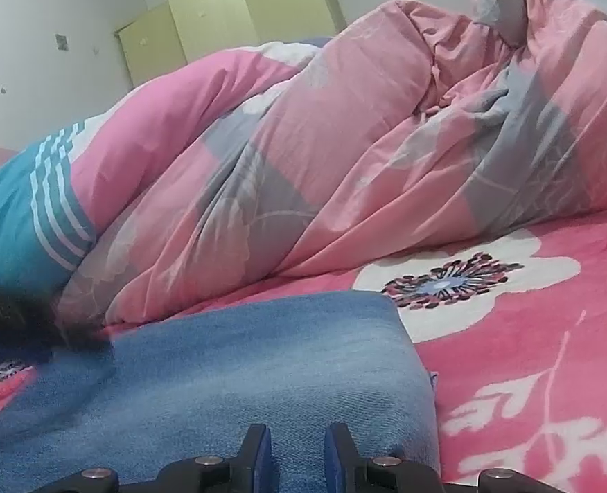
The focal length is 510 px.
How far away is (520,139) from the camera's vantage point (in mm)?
472

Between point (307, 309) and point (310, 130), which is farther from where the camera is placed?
point (310, 130)

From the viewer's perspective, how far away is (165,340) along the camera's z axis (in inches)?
11.28

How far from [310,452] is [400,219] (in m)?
0.419

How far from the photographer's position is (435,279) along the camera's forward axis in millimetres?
462

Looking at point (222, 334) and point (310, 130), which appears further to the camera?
point (310, 130)

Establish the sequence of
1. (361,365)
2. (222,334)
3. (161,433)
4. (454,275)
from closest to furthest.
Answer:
(161,433) → (361,365) → (222,334) → (454,275)

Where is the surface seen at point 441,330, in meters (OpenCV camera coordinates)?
(0.086, 0.051, 0.315)

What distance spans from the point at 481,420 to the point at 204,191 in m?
0.489

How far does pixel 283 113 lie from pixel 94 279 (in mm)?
331

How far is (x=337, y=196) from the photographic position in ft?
1.940

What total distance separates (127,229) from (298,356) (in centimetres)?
50.0

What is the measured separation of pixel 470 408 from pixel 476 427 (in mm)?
17

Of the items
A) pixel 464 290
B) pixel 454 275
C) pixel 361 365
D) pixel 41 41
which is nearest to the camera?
pixel 361 365

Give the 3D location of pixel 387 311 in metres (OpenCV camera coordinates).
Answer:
(0.044, 0.034, 0.270)

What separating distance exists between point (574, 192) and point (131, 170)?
0.536 m

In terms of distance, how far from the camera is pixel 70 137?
2.522 feet

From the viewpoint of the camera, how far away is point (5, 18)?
1645 millimetres

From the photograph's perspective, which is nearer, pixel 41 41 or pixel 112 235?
pixel 112 235

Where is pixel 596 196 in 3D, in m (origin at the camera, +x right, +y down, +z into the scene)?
(0.297, -0.060, 0.473)

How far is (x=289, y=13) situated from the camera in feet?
6.860

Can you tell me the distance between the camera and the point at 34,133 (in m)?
1.707

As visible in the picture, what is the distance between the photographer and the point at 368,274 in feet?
1.744
